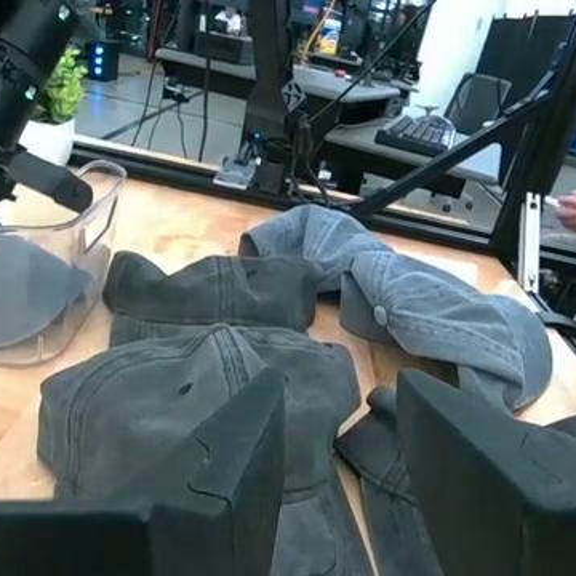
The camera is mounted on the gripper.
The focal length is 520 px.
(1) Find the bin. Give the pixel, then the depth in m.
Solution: (98,216), 0.390 m
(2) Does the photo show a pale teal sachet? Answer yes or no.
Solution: no
